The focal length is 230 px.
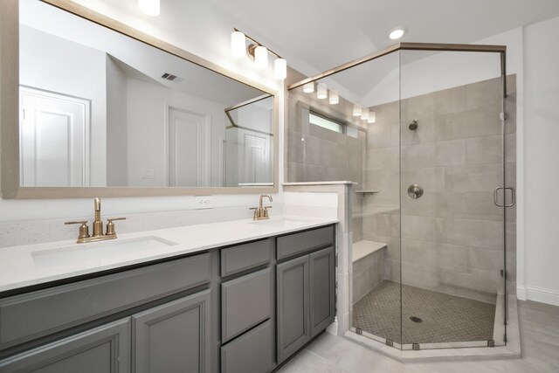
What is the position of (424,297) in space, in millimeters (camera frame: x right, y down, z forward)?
(1160, 890, 1863)

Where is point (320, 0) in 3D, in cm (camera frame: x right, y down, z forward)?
(33, -146, 182)

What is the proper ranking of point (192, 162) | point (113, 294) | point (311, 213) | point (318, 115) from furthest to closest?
point (318, 115)
point (311, 213)
point (192, 162)
point (113, 294)

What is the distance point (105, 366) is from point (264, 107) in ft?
5.99

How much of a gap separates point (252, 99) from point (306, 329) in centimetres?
173

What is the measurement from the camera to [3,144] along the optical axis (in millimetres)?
923

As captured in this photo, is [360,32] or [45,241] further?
[360,32]

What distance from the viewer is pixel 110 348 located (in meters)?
0.75

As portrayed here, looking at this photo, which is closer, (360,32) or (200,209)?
(200,209)

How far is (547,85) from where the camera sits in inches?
84.0

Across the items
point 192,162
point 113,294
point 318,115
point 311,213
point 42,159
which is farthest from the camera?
point 318,115

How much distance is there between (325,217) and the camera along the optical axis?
1.83 m

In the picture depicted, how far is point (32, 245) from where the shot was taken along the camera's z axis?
977mm

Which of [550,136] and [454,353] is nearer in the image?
[454,353]

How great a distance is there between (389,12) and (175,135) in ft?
6.72

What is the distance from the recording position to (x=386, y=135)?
2.10m

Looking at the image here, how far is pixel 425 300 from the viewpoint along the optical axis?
1.85 meters

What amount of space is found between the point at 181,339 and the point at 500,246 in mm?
2426

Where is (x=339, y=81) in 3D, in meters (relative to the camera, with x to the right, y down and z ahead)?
(0.57, -0.99, 2.19)

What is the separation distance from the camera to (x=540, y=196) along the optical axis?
2145 millimetres

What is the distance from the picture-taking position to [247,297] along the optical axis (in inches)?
44.8

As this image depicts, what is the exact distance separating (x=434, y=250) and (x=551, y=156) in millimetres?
1381

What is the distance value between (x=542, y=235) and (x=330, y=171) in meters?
2.02
